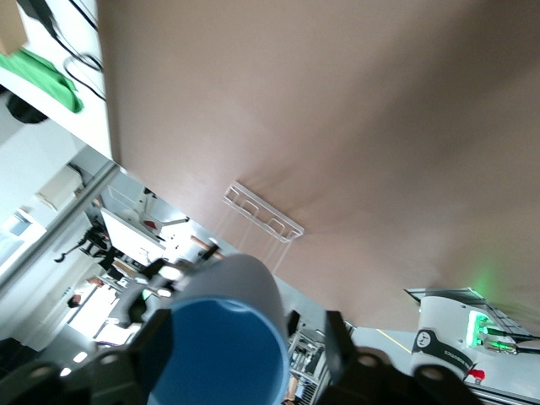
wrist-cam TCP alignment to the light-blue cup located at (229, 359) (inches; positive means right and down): -1, +2
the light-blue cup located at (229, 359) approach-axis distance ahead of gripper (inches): 2
